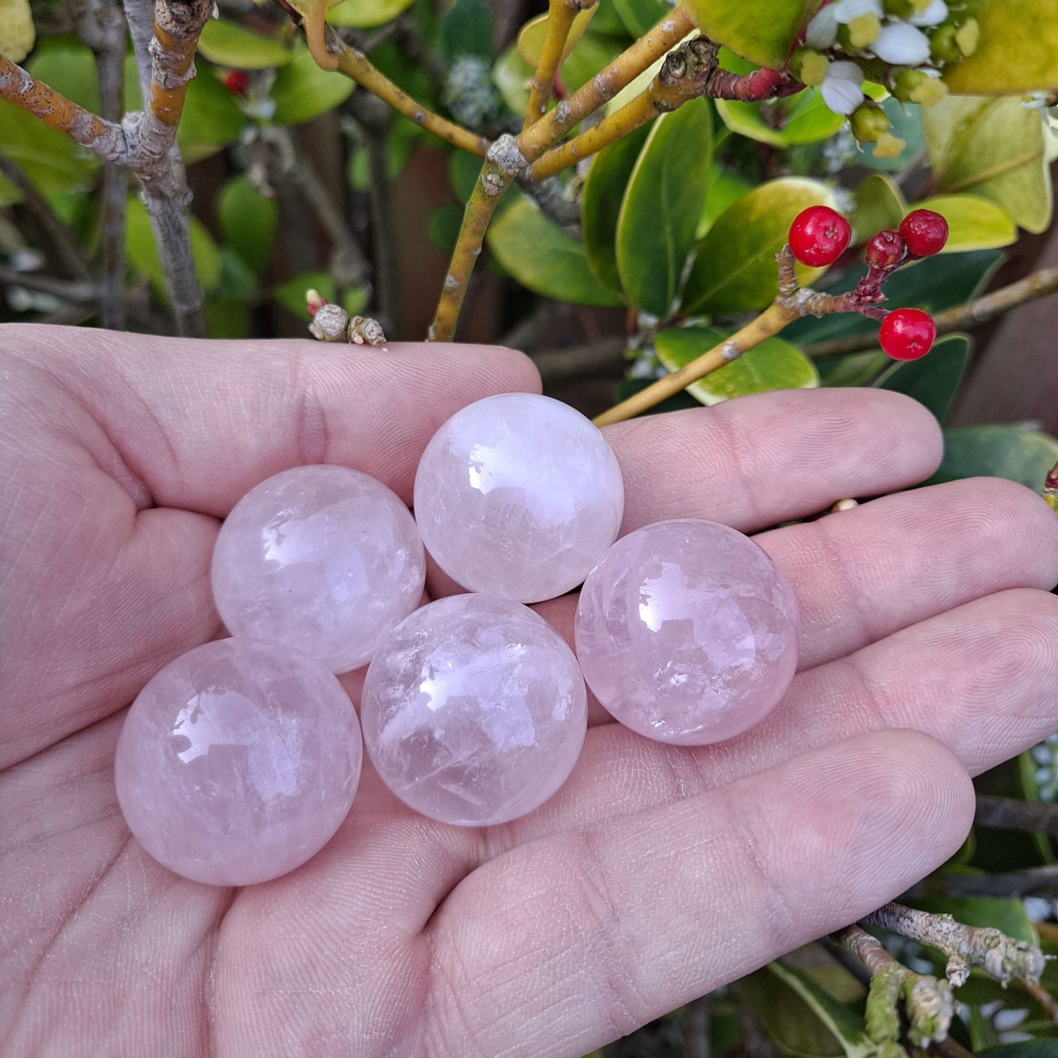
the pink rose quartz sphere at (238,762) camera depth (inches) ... 7
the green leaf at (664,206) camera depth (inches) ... 9
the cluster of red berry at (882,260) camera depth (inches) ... 7
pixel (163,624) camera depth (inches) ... 8
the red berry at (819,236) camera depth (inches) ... 7
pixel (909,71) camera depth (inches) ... 6
